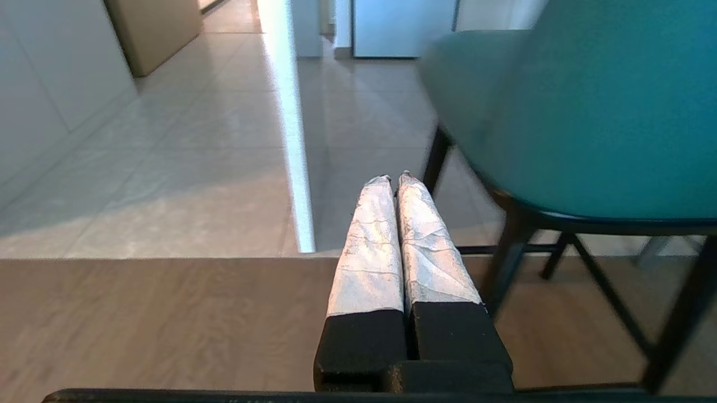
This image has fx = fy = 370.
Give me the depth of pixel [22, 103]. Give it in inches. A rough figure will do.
Pixel [22, 103] sits about 49 in away.
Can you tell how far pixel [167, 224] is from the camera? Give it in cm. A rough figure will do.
Depth: 112 cm.
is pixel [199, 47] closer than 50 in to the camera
No.
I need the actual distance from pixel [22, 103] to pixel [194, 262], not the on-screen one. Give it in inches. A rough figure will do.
~36 in
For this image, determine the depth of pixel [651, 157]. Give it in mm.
That's 268 mm.
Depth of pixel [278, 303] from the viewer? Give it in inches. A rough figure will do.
36 in from the camera.
